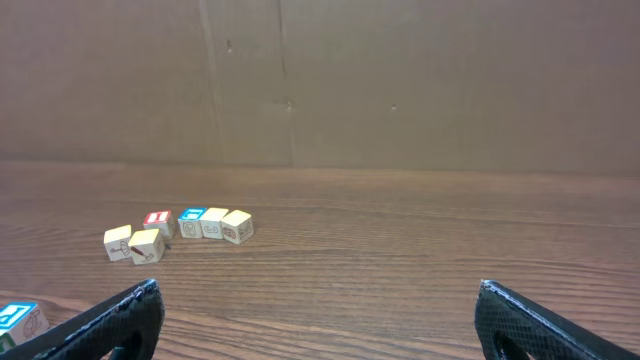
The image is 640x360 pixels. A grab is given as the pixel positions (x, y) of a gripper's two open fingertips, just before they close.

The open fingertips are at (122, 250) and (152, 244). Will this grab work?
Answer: No

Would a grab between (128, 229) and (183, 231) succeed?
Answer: No

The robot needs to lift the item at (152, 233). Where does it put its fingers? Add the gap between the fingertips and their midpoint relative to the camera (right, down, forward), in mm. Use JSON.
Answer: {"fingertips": [[103, 254], [170, 241]], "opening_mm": 82, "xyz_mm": [-233, 90, 419]}

